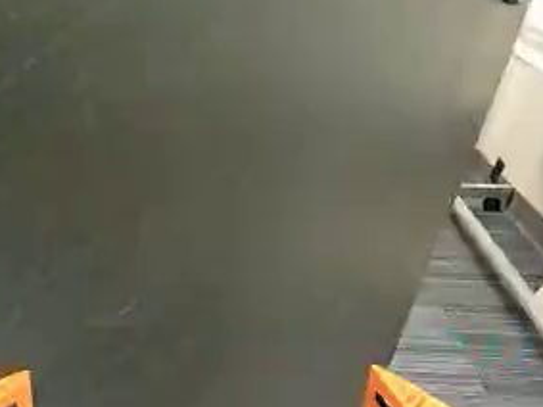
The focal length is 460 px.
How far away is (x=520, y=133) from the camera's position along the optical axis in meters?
2.081

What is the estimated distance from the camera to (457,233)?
1.925m

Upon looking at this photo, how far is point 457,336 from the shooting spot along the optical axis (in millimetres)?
1430

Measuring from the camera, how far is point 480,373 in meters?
1.315
